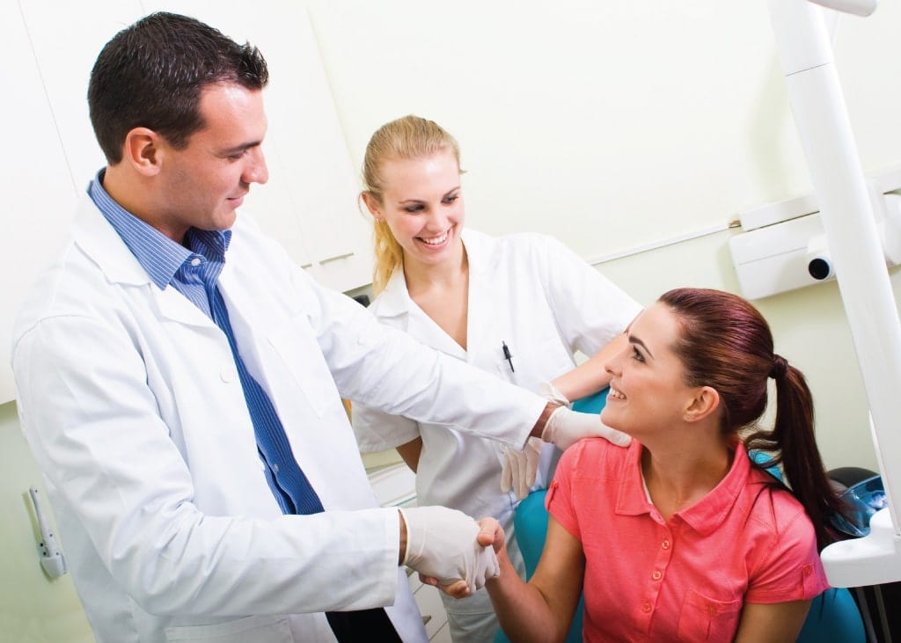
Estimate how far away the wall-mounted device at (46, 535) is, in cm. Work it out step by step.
Edge pixels: (28, 490), (60, 577)
Real size: about 18.3 cm
Size in the image = sqrt((60 - 28)^2 + (577 - 490)^2) = 93 px
Focal length: about 830 px
Distance from the camera = focal length * real size / size in the image = 830 * 18.3 / 93 = 163.3 cm
